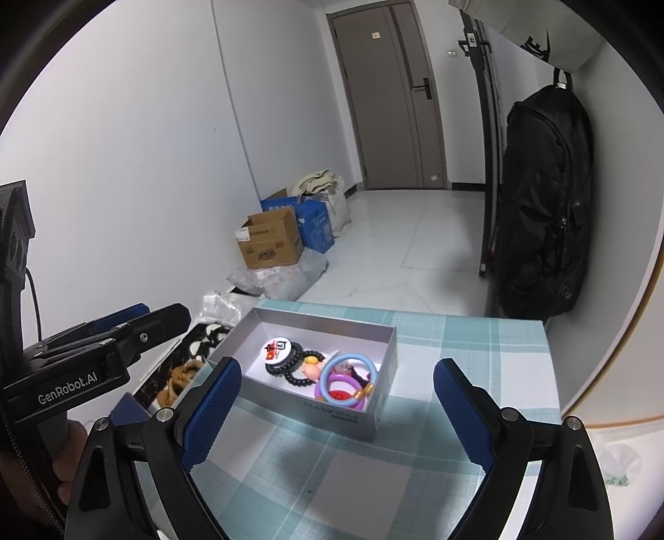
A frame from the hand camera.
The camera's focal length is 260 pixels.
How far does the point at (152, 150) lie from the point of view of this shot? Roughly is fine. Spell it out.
Sixty-nine centimetres
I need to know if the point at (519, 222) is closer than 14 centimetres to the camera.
No
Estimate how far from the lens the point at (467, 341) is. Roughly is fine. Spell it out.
Twenty-seven centimetres
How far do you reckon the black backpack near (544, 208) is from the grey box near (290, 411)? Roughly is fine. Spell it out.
Forty-three centimetres
